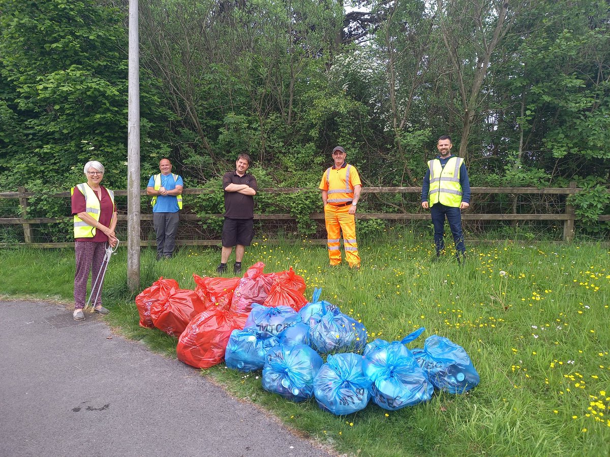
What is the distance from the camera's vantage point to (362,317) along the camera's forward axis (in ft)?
13.4

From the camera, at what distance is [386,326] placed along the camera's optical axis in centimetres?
384

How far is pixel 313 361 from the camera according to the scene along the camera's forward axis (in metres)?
2.88

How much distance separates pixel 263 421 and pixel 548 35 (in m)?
8.47

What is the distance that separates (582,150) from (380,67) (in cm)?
462

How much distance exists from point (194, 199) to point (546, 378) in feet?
20.0

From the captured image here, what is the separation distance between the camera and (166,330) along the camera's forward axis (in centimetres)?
399

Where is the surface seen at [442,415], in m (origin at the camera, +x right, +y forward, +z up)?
(0.92, 2.53, -1.25)

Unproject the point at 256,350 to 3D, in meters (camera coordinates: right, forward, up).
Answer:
(-0.41, 3.21, -1.04)

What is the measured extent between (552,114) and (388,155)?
3.50 metres

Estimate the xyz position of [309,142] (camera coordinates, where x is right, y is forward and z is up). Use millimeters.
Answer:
(130, 10180, 2321)

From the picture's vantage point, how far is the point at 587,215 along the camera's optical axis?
659cm

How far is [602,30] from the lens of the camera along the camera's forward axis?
282 inches

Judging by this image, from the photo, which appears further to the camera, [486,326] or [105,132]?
[105,132]

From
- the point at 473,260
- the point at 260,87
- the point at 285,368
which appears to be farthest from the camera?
the point at 260,87

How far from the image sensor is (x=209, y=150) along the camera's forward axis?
9875 mm

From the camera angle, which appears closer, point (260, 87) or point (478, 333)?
point (478, 333)

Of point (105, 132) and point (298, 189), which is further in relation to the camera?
point (105, 132)

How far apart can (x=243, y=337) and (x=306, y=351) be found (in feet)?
2.21

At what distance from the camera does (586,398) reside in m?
2.62

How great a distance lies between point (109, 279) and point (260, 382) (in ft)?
11.5

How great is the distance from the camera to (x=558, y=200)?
728 cm

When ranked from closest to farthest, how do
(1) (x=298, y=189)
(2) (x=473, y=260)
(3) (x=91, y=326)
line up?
(3) (x=91, y=326) < (2) (x=473, y=260) < (1) (x=298, y=189)
